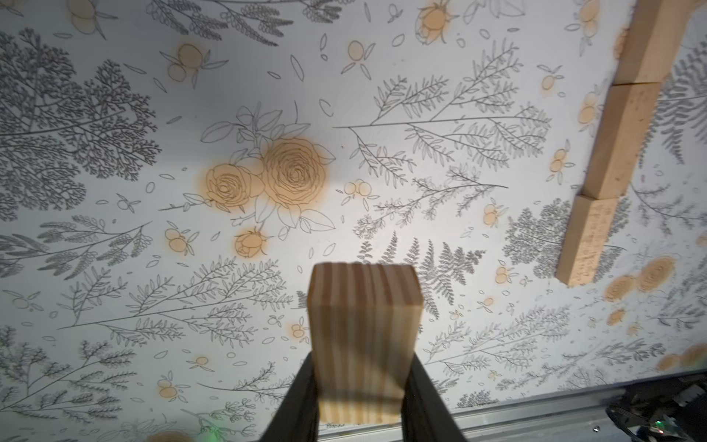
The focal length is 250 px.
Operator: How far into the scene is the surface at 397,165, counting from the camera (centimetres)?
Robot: 17.1 cm
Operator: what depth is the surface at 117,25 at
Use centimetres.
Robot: 12.3 cm
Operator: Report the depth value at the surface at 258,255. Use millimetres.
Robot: 177 mm
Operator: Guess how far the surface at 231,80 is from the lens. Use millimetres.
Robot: 139 mm
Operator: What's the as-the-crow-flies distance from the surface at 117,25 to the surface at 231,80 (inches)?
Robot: 2.1 in
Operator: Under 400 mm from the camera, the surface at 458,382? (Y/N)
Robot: Y
